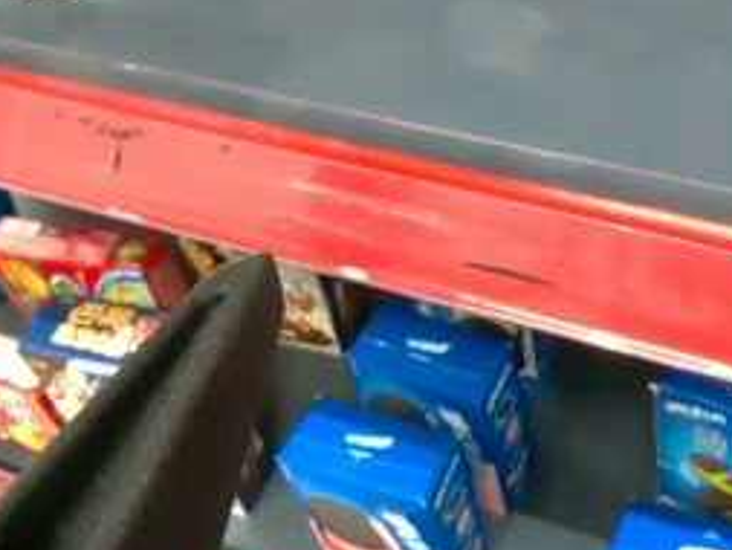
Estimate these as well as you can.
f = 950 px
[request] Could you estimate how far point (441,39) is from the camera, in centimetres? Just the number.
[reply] 30
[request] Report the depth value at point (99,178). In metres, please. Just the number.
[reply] 0.33
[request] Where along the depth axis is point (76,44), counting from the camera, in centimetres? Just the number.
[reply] 34
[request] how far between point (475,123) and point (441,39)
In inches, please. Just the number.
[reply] 2
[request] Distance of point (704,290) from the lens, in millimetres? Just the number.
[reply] 234
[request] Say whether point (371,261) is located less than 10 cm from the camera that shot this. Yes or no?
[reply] no
